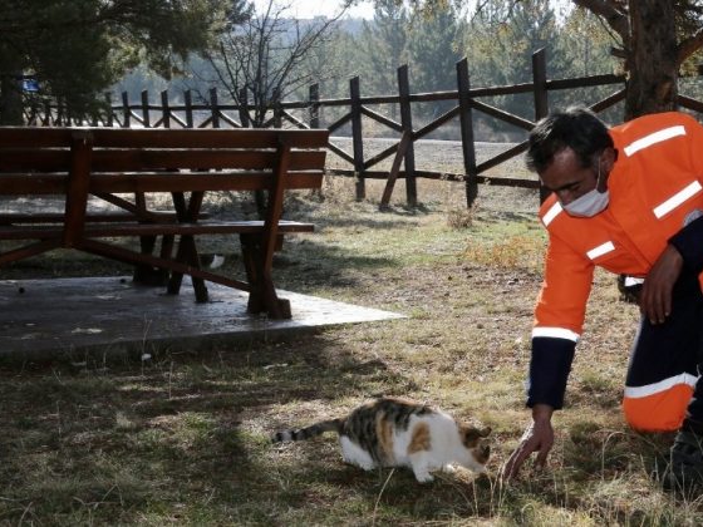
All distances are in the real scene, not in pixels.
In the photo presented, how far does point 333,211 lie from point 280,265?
5.29m

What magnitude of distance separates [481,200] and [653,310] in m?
14.2

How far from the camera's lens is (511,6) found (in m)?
8.01

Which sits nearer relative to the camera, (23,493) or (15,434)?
(23,493)

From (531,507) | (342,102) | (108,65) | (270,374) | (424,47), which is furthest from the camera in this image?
(424,47)

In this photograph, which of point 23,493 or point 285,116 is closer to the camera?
point 23,493

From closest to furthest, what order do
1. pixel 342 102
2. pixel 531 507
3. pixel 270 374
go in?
pixel 531 507, pixel 270 374, pixel 342 102

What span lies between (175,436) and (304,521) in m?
1.09

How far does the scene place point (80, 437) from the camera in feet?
13.2

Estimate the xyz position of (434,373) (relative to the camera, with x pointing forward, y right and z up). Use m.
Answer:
(5.00, 0.38, -0.50)

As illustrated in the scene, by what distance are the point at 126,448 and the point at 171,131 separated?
7.90 ft

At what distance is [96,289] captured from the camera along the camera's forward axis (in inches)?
299

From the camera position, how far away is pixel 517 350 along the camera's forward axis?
5.46m

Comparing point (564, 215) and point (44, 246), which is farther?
point (44, 246)

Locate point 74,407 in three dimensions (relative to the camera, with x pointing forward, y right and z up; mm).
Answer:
(4492, -1124, -584)

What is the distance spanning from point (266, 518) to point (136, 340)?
2.65 meters

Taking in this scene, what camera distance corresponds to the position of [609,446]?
3.69 meters

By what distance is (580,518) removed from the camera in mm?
2915

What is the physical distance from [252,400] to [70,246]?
5.93 feet

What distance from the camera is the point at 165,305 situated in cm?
683

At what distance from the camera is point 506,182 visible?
13625mm

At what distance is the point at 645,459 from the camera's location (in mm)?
3493

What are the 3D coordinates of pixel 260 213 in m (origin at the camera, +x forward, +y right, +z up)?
(13.13, -1.09, 0.59)
